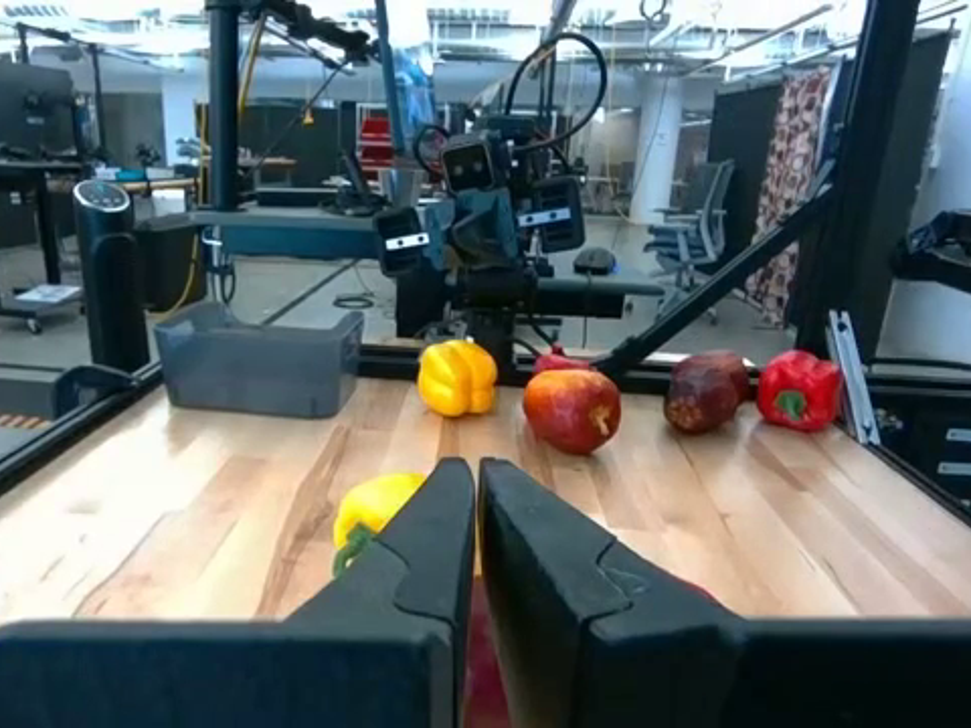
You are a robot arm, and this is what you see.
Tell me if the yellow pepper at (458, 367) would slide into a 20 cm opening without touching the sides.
Yes.
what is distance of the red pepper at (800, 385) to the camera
Approximately 63 cm.
